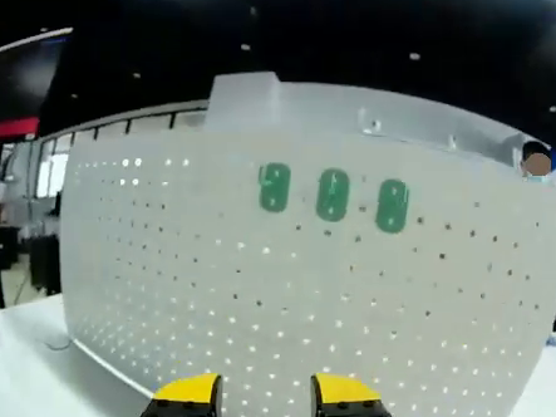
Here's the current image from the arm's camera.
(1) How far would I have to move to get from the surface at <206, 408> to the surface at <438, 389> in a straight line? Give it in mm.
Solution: The surface at <438, 389> lies at a distance from the surface at <206, 408> of about 242 millimetres.
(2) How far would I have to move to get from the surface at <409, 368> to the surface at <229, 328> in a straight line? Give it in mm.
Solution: The surface at <229, 328> lies at a distance from the surface at <409, 368> of about 185 millimetres.
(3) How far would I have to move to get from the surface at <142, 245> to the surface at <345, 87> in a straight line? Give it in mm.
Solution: The surface at <345, 87> lies at a distance from the surface at <142, 245> of about 2906 millimetres.
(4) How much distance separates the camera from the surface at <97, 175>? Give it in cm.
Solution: Looking through the camera, the surface at <97, 175> is about 32.1 centimetres away.
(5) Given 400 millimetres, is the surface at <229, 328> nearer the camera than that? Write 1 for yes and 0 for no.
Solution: 1
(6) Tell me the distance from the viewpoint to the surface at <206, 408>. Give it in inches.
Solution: Measured from the camera, the surface at <206, 408> is 2.5 inches away.
